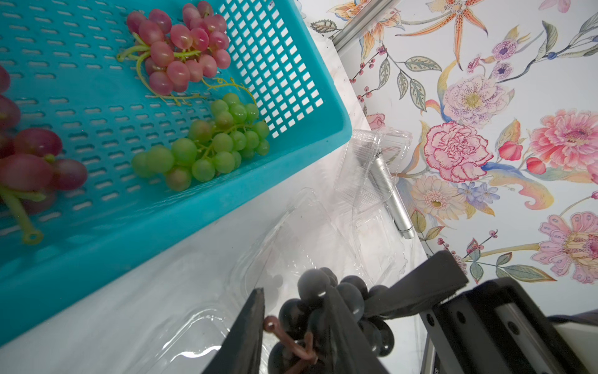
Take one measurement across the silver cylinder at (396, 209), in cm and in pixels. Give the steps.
True size ≈ 20.1 cm
Endpoints: (374, 158), (408, 238)
Size in pixels = √((408 - 374)² + (238 - 158)²) = 87 px
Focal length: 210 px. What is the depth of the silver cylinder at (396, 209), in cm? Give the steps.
Depth = focal length × true size / size in pixels = 210 × 20.1 / 87 = 48.5 cm
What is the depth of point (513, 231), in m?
0.512
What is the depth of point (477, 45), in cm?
47.9
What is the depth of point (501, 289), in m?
0.116
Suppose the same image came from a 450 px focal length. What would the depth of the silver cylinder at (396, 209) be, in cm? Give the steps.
Depth = focal length × true size / size in pixels = 450 × 20.1 / 87 = 104.0 cm
